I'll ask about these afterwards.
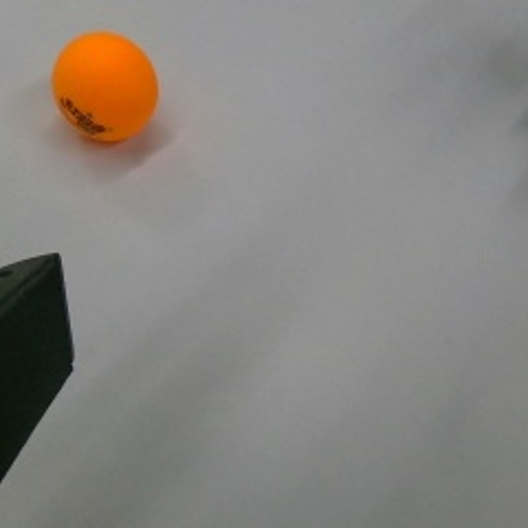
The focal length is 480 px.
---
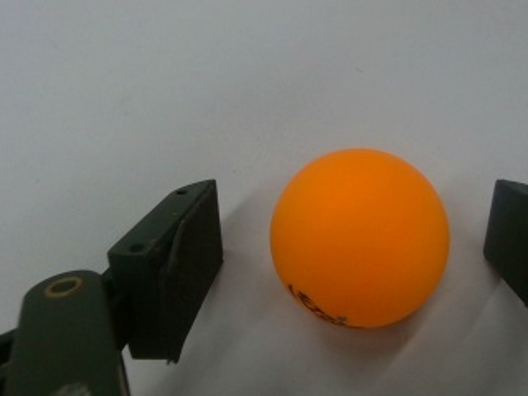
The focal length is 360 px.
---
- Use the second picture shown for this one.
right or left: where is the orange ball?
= right
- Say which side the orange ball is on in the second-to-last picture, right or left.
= left
